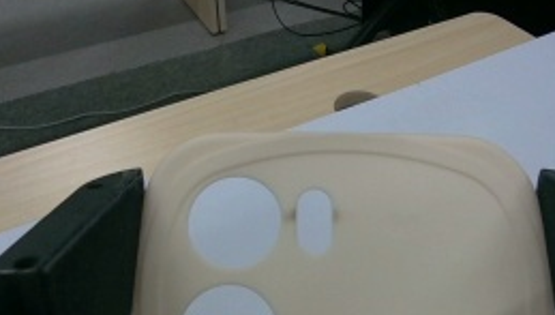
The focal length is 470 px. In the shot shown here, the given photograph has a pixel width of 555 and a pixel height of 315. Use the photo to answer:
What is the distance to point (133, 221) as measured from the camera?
8.9 centimetres

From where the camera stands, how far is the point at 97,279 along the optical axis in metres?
0.075

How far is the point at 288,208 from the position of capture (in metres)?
0.089

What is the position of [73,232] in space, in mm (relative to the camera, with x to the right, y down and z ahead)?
(-30, 11, 71)

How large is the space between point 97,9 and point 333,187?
2.038 meters

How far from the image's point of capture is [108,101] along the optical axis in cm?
147.3

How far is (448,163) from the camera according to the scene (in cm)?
8.8

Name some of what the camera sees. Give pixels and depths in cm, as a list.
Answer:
- cream phone case (339, 279): 8.5 cm

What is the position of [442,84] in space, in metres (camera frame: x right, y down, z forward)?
(0.151, -0.066, 0.418)

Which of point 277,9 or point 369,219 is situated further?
point 277,9

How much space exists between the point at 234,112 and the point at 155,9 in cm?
162.7

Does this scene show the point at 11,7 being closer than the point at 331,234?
No

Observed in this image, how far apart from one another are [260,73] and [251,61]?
0.261 feet

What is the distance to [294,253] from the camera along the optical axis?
8.7 centimetres

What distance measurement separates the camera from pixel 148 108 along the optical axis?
4.749 ft

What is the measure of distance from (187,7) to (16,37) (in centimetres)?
63.8

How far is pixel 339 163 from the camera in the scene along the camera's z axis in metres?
0.090

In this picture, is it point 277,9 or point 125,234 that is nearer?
point 125,234
